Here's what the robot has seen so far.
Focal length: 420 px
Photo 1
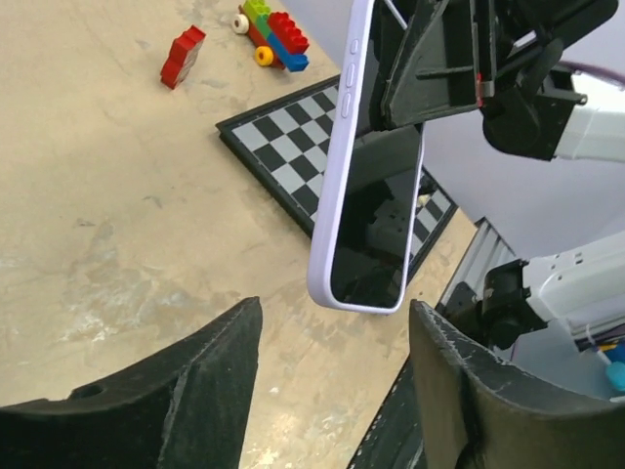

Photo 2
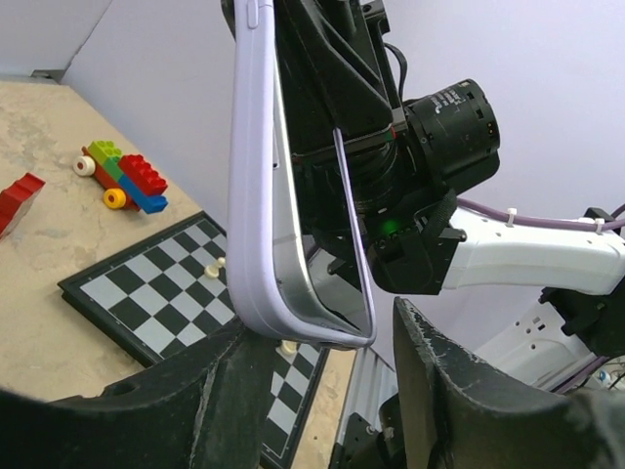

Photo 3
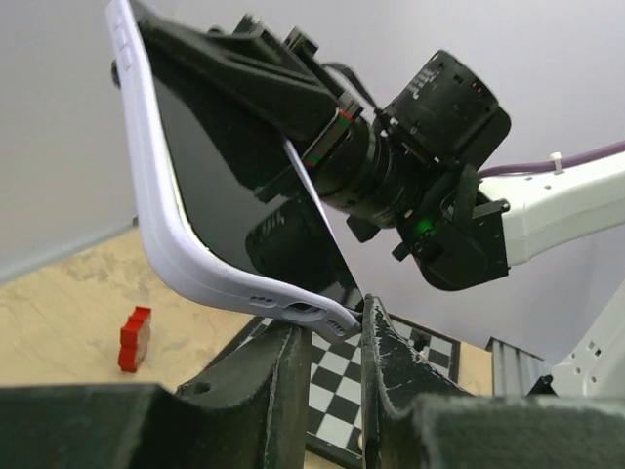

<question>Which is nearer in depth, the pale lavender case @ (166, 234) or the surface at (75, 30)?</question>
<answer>The pale lavender case @ (166, 234)</answer>
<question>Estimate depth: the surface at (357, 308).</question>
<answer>129 mm</answer>
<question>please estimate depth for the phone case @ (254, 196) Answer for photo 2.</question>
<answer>95 mm</answer>
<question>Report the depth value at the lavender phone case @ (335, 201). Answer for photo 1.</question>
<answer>175 mm</answer>
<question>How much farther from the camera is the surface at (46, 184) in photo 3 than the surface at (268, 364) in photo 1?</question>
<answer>235 mm</answer>
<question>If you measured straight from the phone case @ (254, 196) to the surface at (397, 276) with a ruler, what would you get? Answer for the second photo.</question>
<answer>236 mm</answer>
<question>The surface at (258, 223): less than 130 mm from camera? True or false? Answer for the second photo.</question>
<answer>True</answer>
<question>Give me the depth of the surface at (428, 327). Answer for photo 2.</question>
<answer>110 mm</answer>
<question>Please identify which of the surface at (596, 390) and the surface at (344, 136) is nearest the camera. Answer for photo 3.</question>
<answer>The surface at (344, 136)</answer>
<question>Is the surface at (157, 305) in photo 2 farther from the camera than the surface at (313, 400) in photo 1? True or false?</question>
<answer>True</answer>
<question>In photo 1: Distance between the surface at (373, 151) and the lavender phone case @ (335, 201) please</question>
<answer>40 mm</answer>
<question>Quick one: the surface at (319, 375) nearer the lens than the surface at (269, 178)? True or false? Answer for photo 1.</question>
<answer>True</answer>
